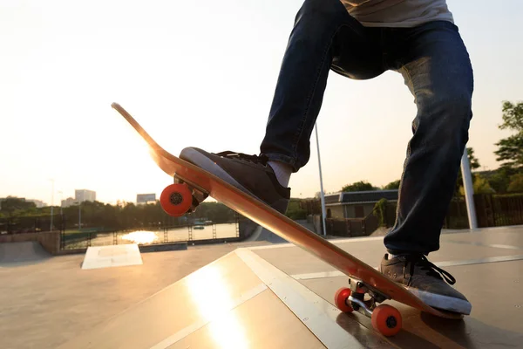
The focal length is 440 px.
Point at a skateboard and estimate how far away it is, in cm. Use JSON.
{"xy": [292, 231], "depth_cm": 79.8}
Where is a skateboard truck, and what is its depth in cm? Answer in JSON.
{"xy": [369, 306], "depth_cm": 86.0}
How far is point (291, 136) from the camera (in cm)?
91.0
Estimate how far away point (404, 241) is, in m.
0.949
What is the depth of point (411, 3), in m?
1.005
